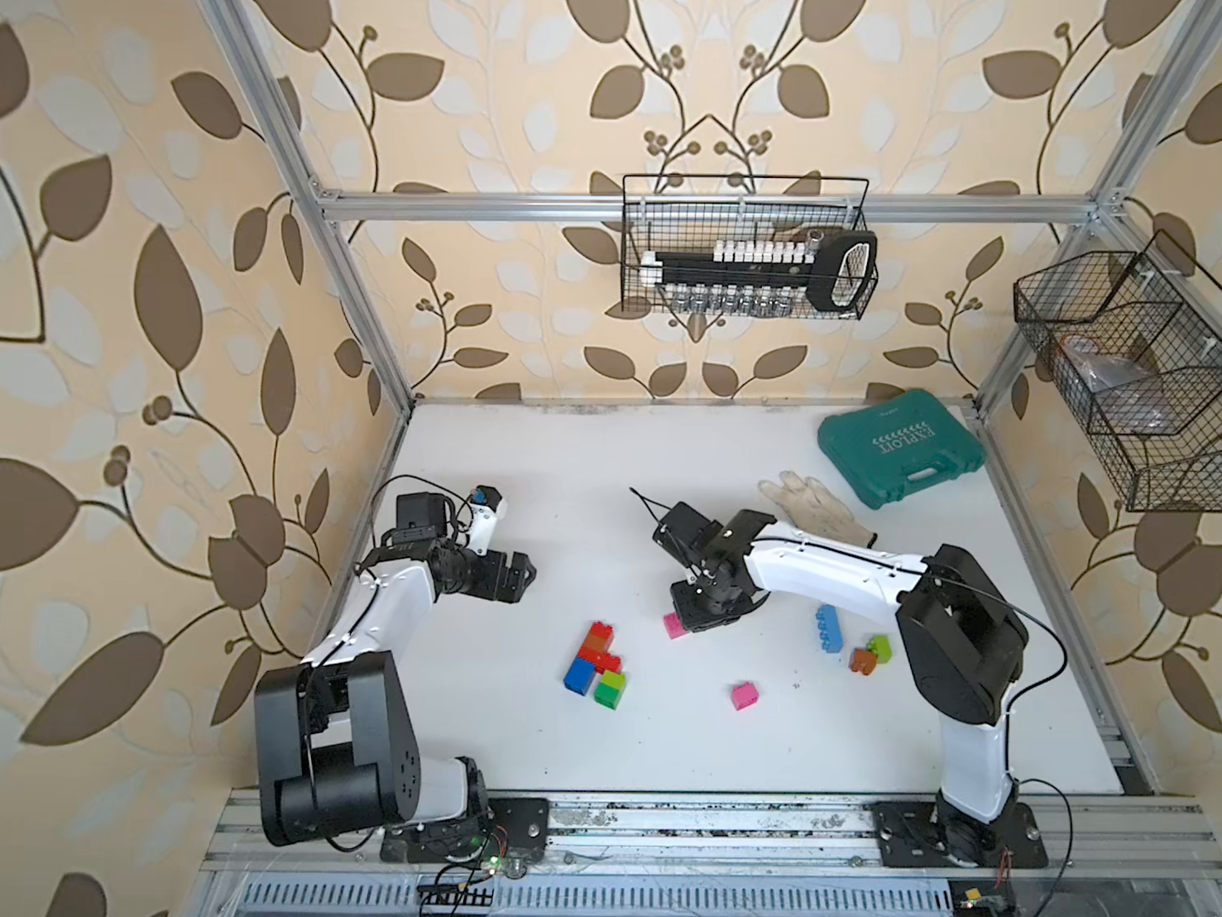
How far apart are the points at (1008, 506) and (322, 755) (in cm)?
109.2
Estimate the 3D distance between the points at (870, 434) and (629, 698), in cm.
62.7
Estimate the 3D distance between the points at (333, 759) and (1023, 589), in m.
0.98
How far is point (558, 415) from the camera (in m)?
1.22
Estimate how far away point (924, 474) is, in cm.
109.5
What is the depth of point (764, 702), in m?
0.86
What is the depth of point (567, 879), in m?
0.73
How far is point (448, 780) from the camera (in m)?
0.63
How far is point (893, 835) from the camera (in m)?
0.75
